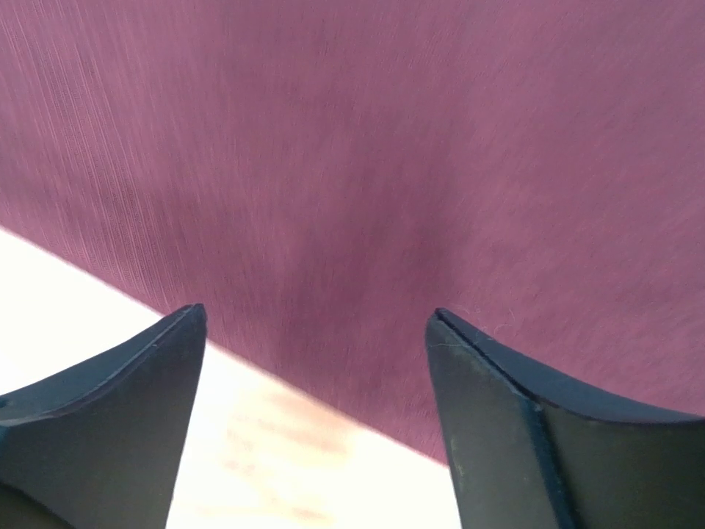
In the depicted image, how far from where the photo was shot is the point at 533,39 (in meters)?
0.207

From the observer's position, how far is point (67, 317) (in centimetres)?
21.2

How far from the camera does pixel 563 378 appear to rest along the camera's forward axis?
0.092 m

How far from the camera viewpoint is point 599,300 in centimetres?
22.1

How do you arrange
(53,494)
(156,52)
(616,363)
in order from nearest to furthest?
1. (53,494)
2. (156,52)
3. (616,363)

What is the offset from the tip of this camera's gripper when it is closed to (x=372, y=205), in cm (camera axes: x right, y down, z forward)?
(2.1, -4.3, 6.3)

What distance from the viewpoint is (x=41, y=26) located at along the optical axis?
0.646 feet

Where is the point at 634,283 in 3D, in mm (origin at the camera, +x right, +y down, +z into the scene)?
(126, 8, 221)

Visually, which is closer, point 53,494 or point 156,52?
point 53,494

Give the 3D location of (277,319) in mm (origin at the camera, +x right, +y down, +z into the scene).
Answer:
(-35, 25, 216)

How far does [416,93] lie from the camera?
207mm

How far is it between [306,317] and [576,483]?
0.159m

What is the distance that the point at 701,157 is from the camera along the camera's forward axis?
21.6 centimetres

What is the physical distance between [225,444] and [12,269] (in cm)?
13.0

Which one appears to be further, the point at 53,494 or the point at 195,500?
the point at 195,500

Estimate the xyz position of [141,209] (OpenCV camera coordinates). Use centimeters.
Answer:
(-9.6, -2.5, 20.8)

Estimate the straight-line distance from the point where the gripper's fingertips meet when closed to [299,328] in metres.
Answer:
0.070

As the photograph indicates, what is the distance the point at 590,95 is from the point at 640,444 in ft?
0.645

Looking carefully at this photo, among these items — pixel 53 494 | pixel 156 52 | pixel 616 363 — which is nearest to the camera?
pixel 53 494

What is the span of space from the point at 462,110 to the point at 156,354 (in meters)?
0.164

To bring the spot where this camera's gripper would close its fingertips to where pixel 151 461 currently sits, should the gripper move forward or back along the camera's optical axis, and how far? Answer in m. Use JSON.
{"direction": "back", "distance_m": 0.047}

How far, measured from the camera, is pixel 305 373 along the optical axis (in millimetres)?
219

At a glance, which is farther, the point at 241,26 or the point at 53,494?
the point at 241,26

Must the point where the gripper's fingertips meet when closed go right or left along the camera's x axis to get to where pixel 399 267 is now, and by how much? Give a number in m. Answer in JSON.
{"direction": "right", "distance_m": 0.033}

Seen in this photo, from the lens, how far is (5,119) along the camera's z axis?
0.200 m

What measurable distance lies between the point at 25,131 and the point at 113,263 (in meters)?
0.071

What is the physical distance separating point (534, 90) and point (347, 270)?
112 millimetres
